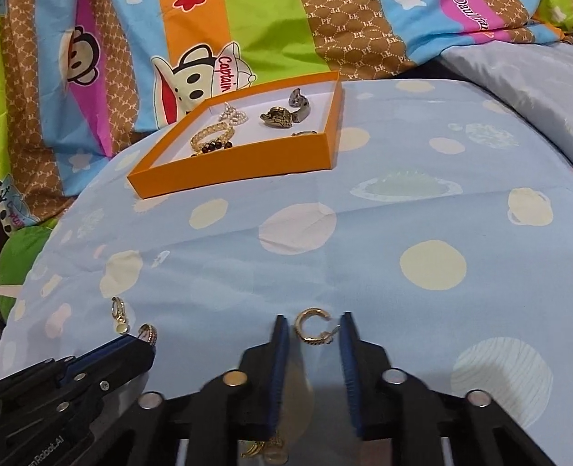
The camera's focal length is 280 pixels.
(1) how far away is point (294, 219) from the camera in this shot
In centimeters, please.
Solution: 18.2
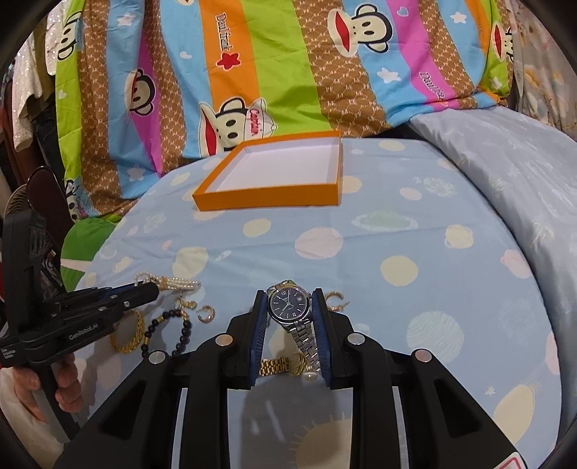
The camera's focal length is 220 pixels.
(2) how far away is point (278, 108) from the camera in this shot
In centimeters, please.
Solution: 49.7
